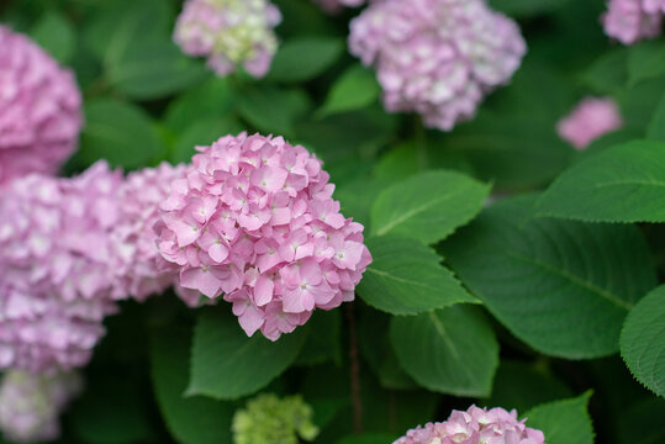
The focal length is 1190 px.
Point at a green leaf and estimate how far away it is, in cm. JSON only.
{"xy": [554, 276], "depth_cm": 85.0}
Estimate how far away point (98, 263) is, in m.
0.886
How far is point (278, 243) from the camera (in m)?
0.696
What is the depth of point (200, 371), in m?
0.810
